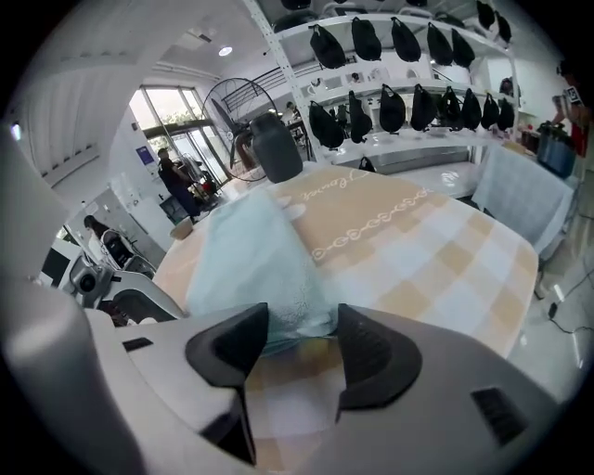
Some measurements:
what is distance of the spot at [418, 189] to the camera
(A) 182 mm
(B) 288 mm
A
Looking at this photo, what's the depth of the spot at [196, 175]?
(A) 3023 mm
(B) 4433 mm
A
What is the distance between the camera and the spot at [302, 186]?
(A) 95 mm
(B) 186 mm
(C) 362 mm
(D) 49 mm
C
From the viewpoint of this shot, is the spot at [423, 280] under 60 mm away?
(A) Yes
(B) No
B
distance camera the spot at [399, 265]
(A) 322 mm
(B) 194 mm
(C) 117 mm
C
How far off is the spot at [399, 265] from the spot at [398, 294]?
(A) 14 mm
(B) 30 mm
B
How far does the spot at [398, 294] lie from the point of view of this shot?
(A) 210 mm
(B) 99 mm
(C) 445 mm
B
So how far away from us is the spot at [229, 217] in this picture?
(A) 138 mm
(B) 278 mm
B
